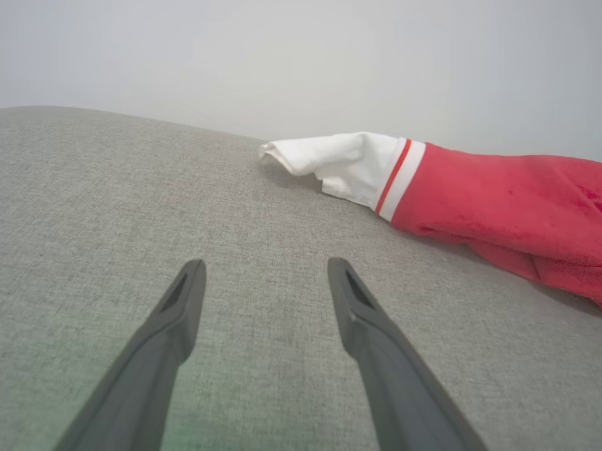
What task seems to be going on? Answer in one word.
Folding
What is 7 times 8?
It's 56.
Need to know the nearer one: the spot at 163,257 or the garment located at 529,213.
spot at 163,257
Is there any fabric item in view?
Yes, a red and white cloth item lies on the grey surface.
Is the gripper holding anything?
No, it's empty.
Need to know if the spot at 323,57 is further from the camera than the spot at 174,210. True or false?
True
